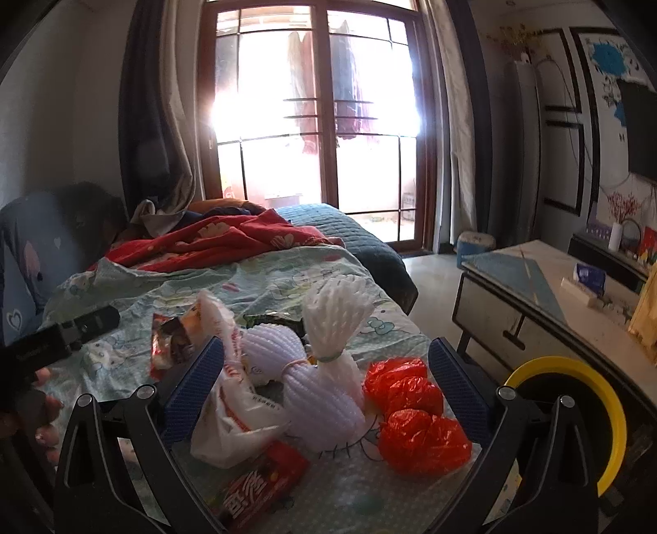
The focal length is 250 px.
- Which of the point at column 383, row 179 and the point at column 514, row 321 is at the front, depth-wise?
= point at column 514, row 321
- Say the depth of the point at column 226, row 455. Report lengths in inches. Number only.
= 5.1
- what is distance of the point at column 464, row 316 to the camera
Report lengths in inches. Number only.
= 34.3
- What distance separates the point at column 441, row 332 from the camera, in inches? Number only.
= 45.6
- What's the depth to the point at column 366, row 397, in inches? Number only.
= 8.7
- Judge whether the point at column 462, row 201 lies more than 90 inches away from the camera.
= no
